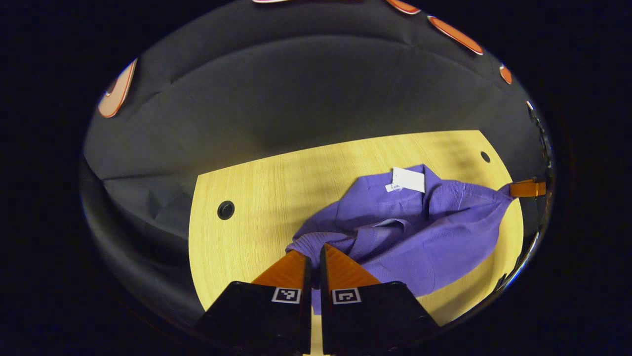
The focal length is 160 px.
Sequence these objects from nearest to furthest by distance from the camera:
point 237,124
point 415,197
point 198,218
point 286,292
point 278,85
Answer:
point 286,292
point 278,85
point 237,124
point 415,197
point 198,218

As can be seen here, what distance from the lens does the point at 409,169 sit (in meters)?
0.364

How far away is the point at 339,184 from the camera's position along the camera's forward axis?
378mm

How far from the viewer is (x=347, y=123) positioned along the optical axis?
0.320m

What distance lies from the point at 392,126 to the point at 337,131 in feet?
0.497

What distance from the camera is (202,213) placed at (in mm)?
375

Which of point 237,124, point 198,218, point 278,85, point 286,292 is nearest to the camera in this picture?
point 286,292

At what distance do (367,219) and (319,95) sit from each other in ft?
0.936

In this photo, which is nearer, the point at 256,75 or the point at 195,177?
the point at 256,75

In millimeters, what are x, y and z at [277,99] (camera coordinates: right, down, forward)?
(-61, -149, 214)

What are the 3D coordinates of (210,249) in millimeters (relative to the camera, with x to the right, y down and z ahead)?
(-278, 203, 313)

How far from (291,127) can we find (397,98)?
22.6 centimetres

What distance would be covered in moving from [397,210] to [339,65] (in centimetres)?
33.3

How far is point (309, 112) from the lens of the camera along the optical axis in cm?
26.2

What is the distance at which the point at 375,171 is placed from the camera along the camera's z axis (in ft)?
1.254

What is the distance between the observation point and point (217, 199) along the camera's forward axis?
396 mm

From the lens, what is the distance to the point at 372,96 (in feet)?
0.765

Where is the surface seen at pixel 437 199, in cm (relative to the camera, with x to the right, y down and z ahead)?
(26.9, 4.4, 27.3)

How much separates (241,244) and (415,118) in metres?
0.564

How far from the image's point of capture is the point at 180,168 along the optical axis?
332 mm

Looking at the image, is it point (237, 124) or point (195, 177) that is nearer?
point (237, 124)

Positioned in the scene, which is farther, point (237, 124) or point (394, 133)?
point (394, 133)

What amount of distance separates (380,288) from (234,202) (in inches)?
16.24
